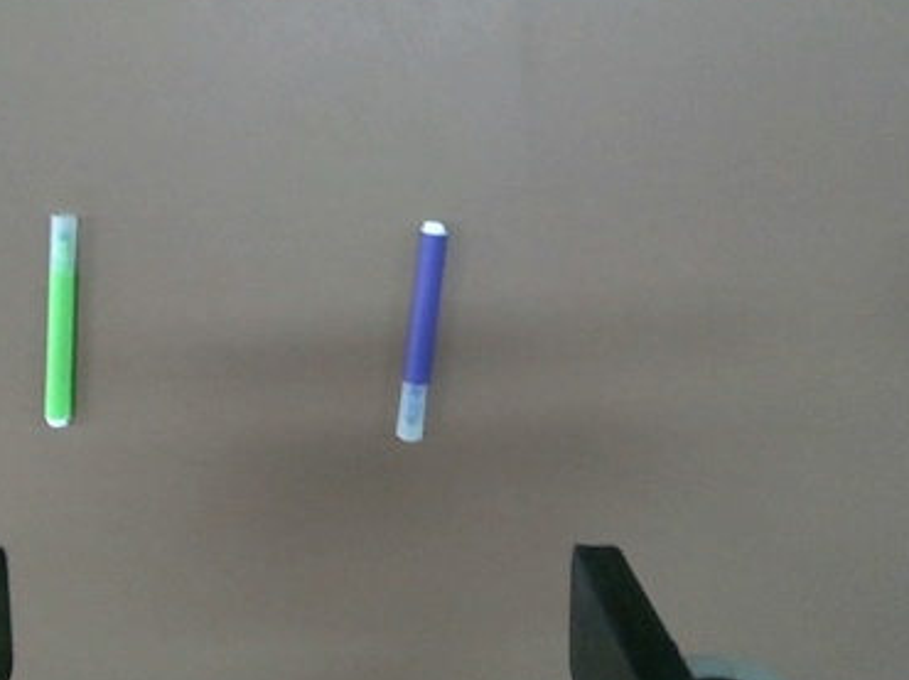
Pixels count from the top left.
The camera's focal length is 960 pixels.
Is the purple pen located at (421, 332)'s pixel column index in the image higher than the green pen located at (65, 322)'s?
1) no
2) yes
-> 2) yes
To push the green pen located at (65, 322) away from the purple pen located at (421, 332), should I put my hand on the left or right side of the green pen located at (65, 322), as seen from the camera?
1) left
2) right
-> 2) right
